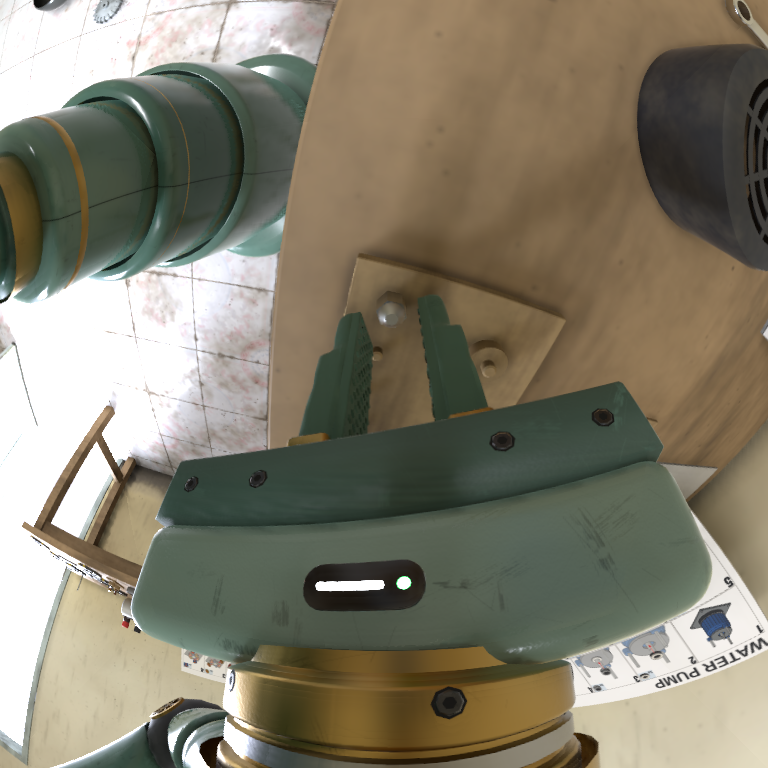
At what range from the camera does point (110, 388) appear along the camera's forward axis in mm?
1283

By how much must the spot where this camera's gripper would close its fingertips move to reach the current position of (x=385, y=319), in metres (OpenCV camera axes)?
(-0.004, -0.002, 0.004)

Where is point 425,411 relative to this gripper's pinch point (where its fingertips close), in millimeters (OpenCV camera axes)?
(22, 45, 65)

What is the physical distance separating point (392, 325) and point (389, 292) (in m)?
0.018

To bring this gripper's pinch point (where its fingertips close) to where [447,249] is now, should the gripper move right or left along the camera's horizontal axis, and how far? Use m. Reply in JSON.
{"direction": "right", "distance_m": 0.027}

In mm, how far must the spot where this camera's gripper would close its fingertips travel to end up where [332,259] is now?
47

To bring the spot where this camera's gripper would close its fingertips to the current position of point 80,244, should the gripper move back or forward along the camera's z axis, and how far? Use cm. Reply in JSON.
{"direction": "forward", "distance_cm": 2.8}

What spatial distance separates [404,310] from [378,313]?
1.2 centimetres

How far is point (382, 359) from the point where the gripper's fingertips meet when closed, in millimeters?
42

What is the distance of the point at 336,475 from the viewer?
0.207 feet

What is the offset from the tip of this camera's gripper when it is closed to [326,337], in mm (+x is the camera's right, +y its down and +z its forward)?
(-37, 1, 40)

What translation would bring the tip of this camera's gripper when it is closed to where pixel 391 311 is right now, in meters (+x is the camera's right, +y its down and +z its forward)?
(-0.001, -0.006, 0.002)

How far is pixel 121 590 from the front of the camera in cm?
96.2

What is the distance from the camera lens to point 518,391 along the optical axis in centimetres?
20.4

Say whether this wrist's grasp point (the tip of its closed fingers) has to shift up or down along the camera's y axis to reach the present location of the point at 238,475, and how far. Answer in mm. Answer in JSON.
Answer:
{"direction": "down", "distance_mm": 48}

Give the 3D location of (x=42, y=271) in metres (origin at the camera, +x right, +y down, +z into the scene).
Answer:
(-0.277, -0.091, 0.163)

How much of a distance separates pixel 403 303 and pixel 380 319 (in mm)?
14

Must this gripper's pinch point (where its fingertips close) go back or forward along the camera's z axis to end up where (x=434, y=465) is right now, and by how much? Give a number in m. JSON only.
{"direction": "back", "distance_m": 0.091}

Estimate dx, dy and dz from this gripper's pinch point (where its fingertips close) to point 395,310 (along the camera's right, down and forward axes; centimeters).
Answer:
(0.1, -0.6, 0.2)

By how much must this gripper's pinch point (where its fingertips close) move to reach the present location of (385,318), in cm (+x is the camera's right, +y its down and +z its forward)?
(-0.4, -0.3, 0.4)
